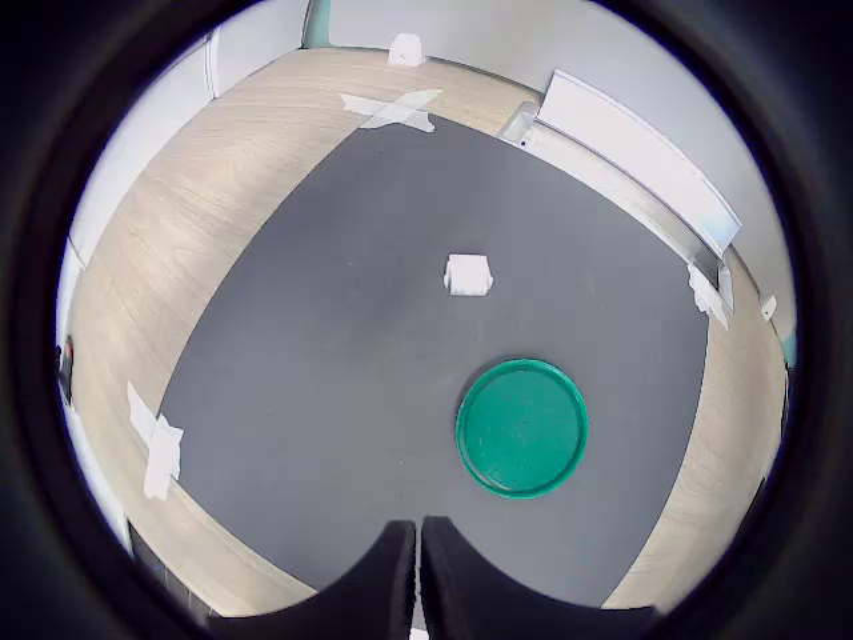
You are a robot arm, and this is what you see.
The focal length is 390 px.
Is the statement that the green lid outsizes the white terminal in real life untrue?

No

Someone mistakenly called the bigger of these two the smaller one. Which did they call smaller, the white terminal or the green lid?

The green lid

